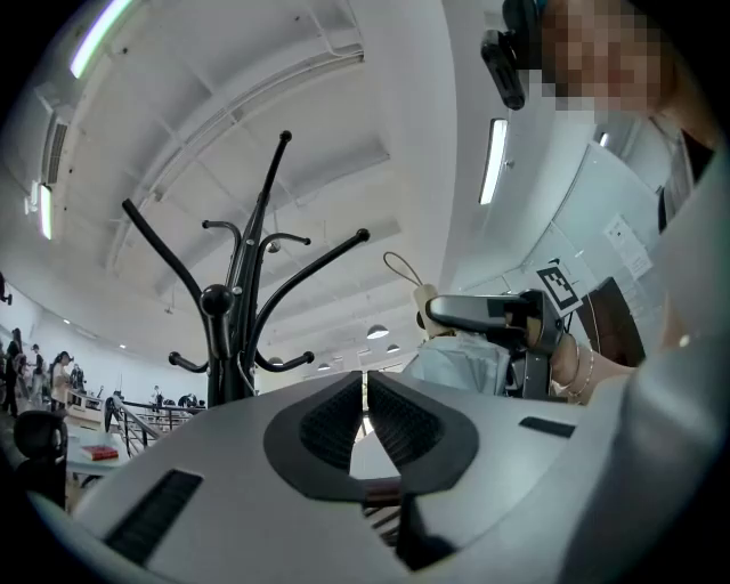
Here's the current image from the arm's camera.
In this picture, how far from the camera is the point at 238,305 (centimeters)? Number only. 18.8
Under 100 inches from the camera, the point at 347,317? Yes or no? no
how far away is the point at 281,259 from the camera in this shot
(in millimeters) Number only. 3064
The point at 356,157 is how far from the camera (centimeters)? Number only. 190.4
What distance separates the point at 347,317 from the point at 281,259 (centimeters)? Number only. 280.4
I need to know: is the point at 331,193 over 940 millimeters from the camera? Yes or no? yes
